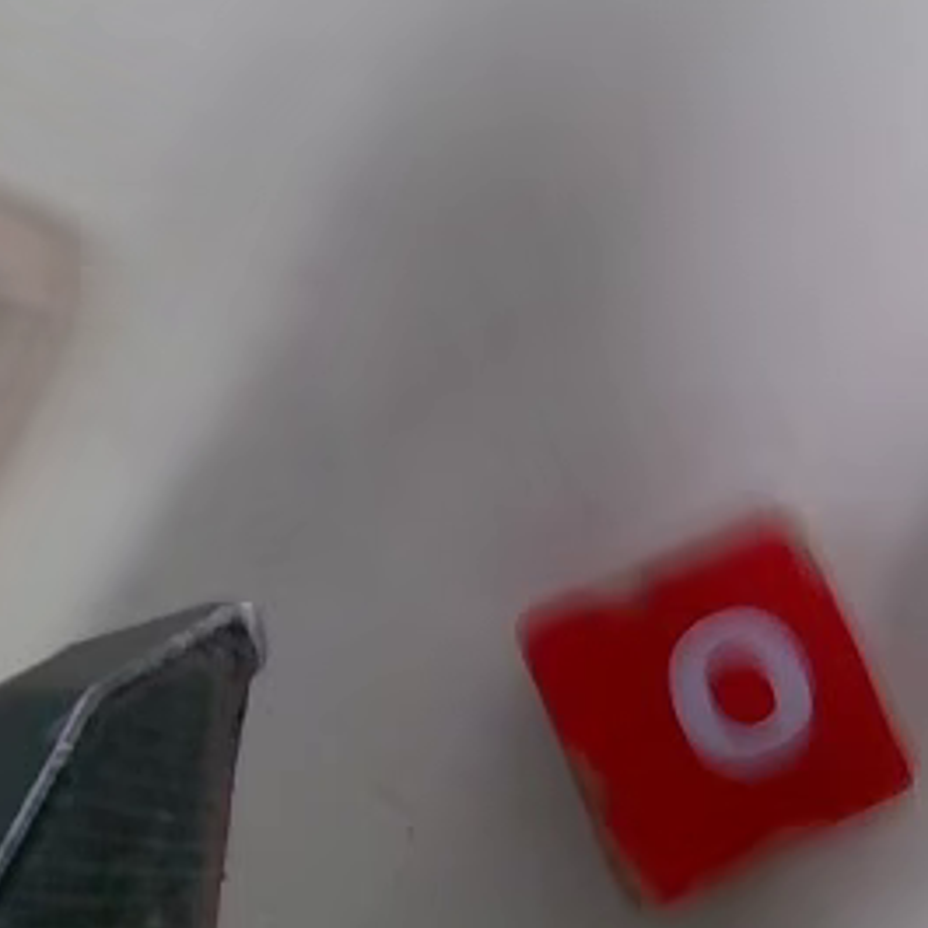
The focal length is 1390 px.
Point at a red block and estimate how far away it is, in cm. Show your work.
Pixel: (705, 688)
Opposite edges: (575, 767), (853, 641)
Apparent span = sqrt((853 - 575)^2 + (767 - 641)^2) = 305 px
True span: about 2.9 cm
Distance = focal length * true span / apparent span = 1390 * 2.9 / 305 = 13.2 cm
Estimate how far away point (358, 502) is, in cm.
14.8
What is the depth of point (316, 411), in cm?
15.1
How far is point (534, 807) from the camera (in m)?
0.14
